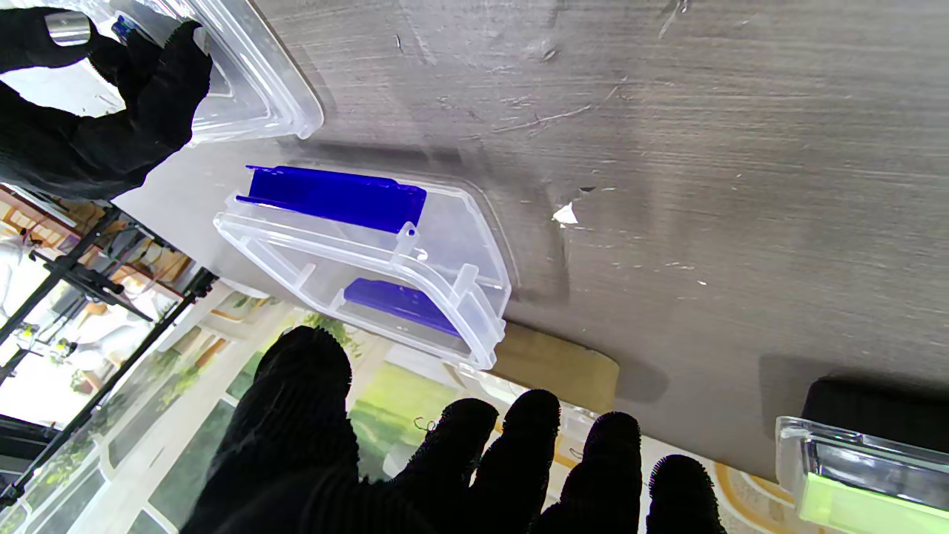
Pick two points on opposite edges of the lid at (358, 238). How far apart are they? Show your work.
Real span ≈ 20.3 cm
Endpoints: (239, 195), (508, 294)
Apparent span = sqrt((508 - 239)^2 + (294 - 195)^2) = 287 px
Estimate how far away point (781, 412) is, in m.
0.291
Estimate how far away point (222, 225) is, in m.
0.283
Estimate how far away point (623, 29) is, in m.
0.126
